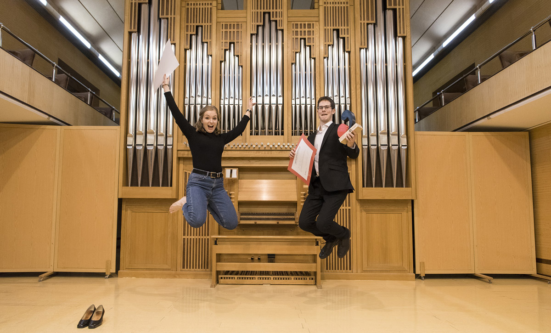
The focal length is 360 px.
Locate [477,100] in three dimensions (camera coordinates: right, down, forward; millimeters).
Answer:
(3181, -1040, 5652)

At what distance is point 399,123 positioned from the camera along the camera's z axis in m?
5.52

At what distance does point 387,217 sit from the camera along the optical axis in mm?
5551

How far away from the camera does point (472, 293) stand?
177 inches

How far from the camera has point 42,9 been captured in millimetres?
7707

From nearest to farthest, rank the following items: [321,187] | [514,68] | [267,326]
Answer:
[267,326]
[321,187]
[514,68]

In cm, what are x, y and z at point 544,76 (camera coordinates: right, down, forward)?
(316, -106, 423)

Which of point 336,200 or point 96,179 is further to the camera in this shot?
point 96,179

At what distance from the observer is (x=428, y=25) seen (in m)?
8.72

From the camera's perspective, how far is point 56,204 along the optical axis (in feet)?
17.8

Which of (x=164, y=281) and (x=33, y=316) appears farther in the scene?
(x=164, y=281)

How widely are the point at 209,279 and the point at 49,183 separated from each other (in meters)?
2.83

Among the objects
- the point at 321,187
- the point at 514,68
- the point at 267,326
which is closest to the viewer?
the point at 267,326

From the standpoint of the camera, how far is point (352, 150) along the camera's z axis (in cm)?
358

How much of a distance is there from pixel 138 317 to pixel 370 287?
2.95m

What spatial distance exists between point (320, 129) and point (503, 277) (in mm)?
4061

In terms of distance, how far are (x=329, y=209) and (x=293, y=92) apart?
8.37 feet

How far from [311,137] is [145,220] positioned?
3144 millimetres

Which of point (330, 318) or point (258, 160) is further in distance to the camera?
point (258, 160)

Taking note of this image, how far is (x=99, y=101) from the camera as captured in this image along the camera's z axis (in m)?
11.4

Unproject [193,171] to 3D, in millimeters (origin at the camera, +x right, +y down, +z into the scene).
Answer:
(-879, 50, 3879)

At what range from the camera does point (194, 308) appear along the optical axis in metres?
3.71

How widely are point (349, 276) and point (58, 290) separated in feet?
13.0
